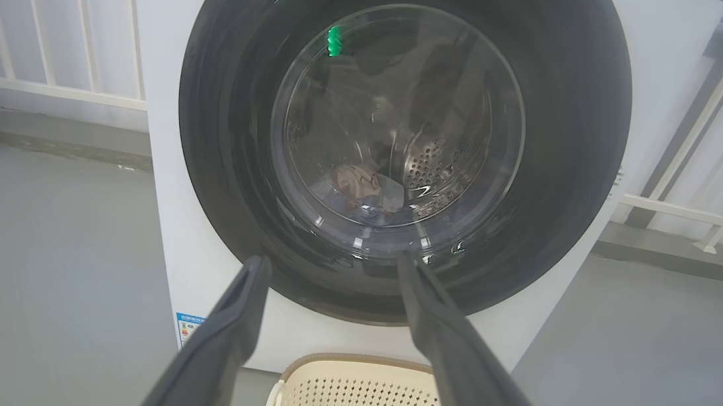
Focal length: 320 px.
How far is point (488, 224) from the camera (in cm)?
40.5
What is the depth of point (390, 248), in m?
0.444
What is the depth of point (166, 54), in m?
0.348
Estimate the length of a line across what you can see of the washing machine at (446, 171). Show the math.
True span: about 58.3 cm
Opposite edges: (154, 171), (634, 171)
Apparent span = 634 - 154 = 480 px
